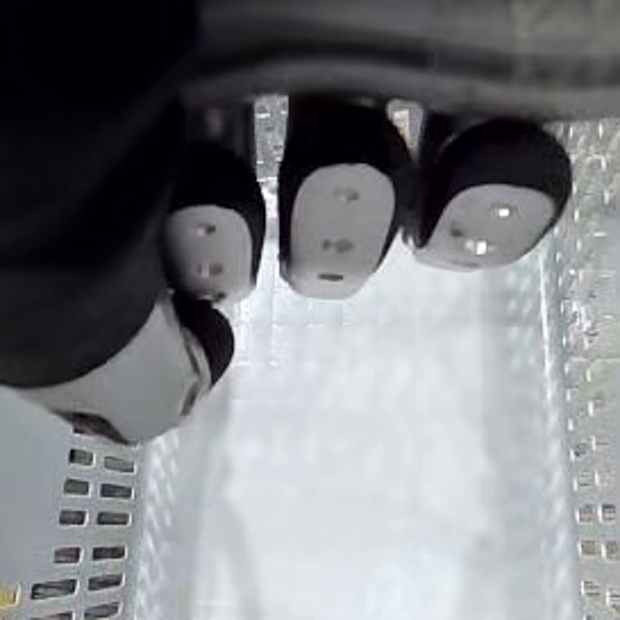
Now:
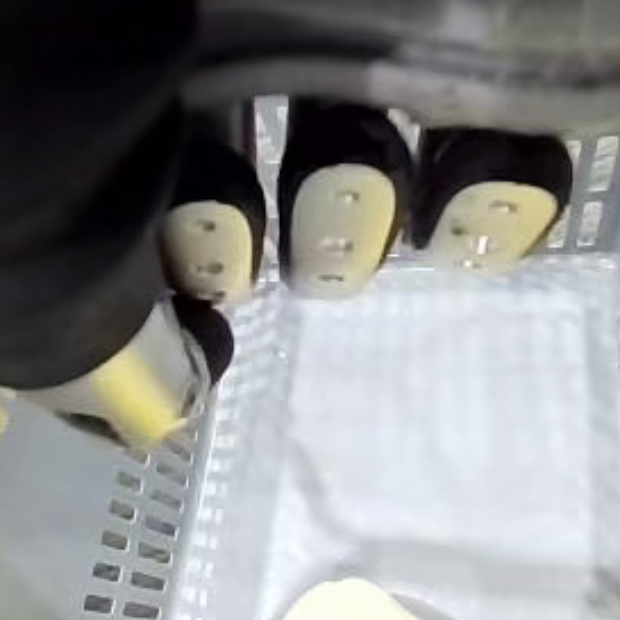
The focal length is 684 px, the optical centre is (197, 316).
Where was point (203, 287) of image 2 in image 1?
on the gripper
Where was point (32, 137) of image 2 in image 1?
on the gripper
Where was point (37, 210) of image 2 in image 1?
on the gripper
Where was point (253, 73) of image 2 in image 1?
on the gripper
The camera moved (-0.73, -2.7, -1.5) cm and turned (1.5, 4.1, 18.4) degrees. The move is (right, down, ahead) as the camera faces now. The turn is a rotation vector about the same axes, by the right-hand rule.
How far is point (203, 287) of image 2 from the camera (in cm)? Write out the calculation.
Match in image 1: it moves with the camera, so can't triangulate
Estimated depth ≈ 10.2 cm
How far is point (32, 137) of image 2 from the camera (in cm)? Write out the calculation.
Match in image 1: it moves with the camera, so can't triangulate
Estimated depth ≈ 5.3 cm
